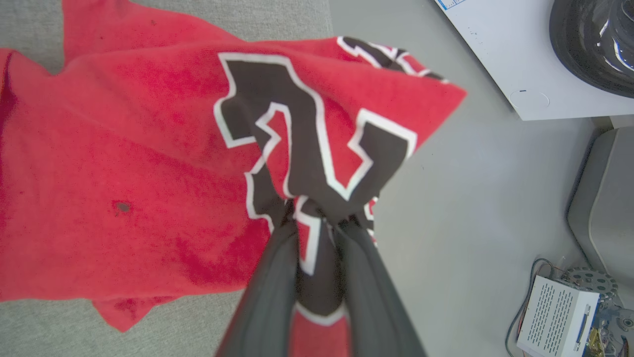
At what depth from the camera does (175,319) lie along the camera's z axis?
16.5 centimetres

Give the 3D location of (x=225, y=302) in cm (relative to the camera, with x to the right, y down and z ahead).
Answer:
(-6.7, 9.4, 18.0)

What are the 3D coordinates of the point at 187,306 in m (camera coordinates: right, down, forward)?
(-0.089, 0.091, 0.167)

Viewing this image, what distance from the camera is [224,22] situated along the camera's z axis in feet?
0.517

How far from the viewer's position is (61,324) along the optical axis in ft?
0.438

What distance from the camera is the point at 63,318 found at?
0.134 m

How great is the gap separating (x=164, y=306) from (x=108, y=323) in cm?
3.1

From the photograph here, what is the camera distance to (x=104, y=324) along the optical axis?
0.144 m

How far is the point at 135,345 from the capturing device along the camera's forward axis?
156mm

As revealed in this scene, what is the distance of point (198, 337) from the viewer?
176 mm

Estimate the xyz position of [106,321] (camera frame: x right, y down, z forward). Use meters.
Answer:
(-0.127, 0.088, 0.142)

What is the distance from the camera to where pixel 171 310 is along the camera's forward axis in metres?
0.162

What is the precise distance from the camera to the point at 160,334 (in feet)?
0.531
